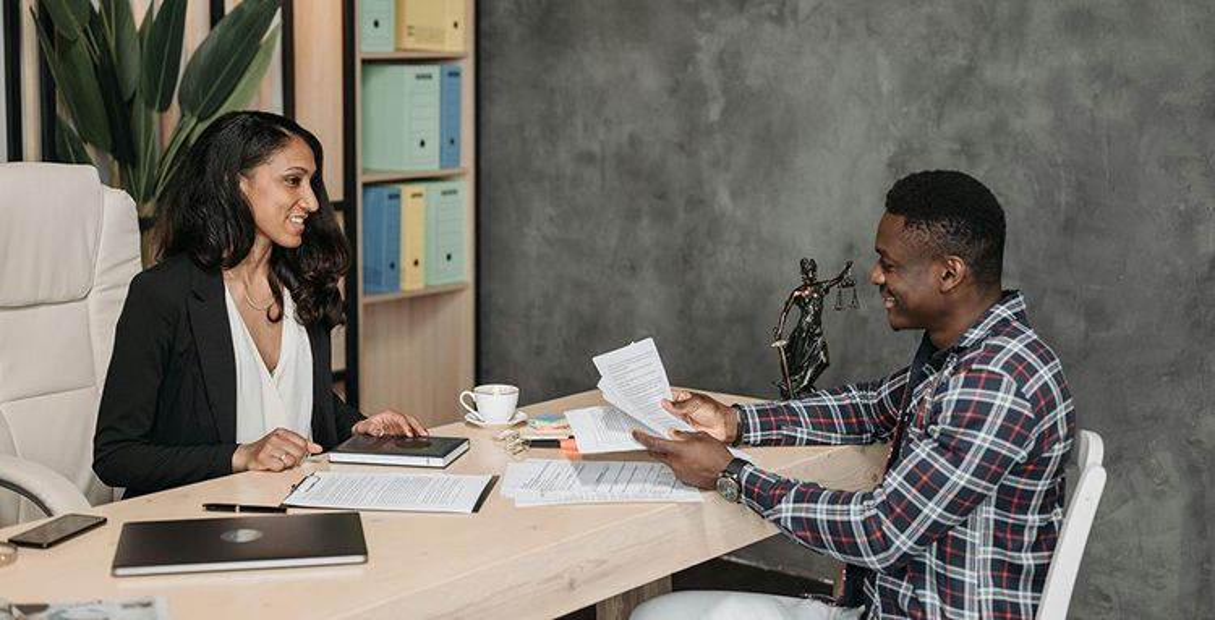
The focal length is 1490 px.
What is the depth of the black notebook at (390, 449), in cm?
241.0
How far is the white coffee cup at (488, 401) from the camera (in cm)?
272.1
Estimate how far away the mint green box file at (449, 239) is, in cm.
459.4
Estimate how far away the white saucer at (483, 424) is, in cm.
272.5
